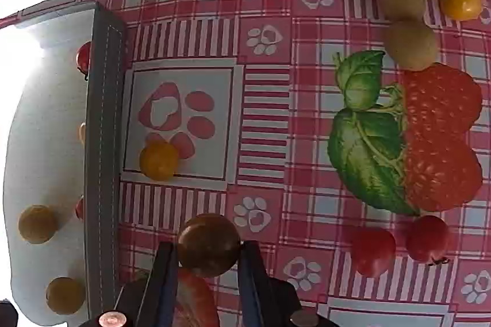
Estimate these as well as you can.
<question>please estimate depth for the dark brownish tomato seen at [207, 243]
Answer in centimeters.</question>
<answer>11.6cm</answer>
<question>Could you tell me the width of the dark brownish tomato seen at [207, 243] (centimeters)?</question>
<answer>2.2cm</answer>
